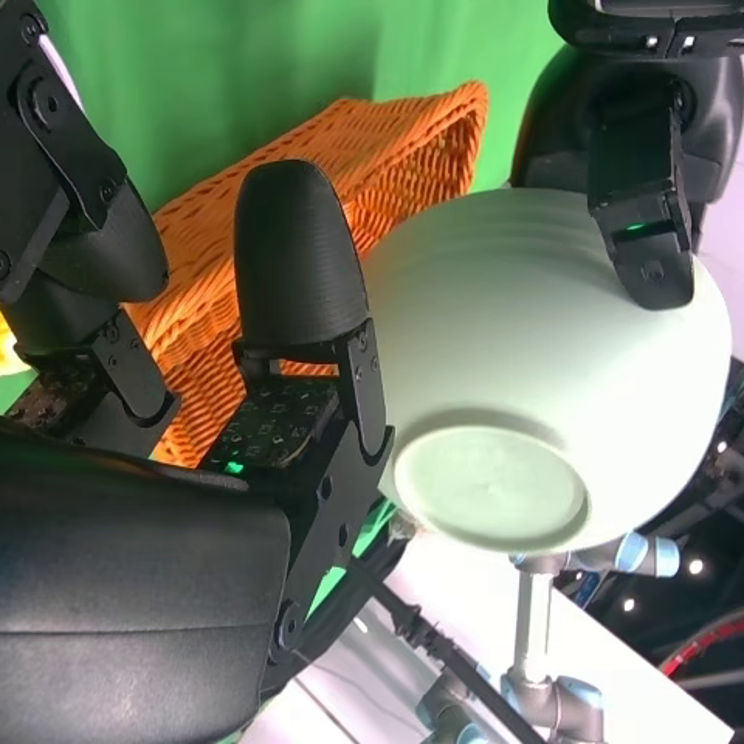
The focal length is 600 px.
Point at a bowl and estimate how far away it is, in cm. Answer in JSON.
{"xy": [538, 388], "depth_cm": 25.3}
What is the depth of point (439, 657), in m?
1.266
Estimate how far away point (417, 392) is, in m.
0.274
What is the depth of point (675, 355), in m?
0.250
